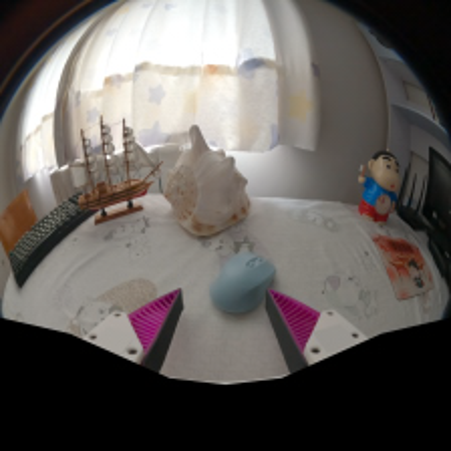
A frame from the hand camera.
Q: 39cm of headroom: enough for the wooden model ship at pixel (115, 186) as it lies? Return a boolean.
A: true
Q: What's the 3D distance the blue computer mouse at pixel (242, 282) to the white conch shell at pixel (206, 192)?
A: about 16.5cm
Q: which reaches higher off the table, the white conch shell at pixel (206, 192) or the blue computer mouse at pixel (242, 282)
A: the white conch shell
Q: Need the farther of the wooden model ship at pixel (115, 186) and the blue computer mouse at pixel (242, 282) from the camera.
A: the wooden model ship
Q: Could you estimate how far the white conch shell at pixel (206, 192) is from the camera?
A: about 29.2cm
